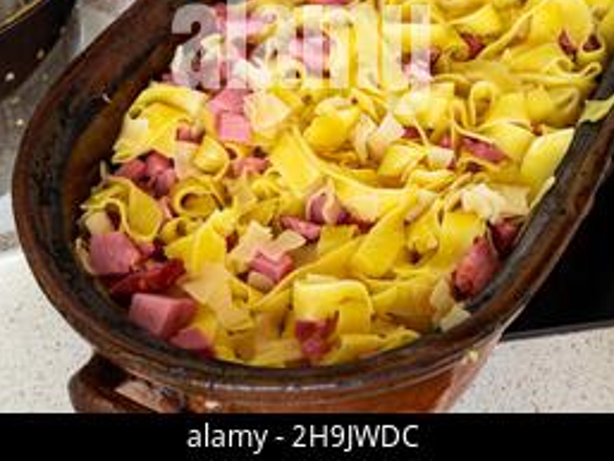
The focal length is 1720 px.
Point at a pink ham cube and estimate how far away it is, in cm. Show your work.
Location: (161, 314)
Endpoints: (130, 309), (194, 316)
Size in pixels = √((194 − 130)² + (316 − 309)²) = 64 px
Actual size ≈ 2.9 cm
Distance = focal length × actual size / size in pixels = 1720 × 2.9 / 64 = 77.9 cm
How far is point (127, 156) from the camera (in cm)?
83.6
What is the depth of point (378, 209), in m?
0.818
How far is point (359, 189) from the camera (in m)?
0.822
